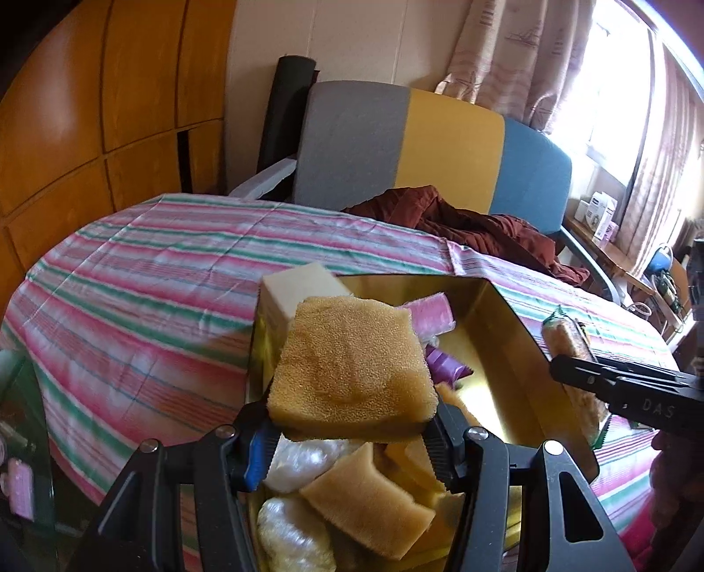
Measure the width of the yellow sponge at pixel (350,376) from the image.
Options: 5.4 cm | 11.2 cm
5.4 cm

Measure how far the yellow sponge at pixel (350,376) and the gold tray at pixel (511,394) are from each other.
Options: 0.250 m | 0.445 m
0.250 m

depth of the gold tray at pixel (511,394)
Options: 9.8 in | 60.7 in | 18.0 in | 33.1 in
9.8 in

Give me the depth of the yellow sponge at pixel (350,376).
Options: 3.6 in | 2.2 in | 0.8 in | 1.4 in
3.6 in

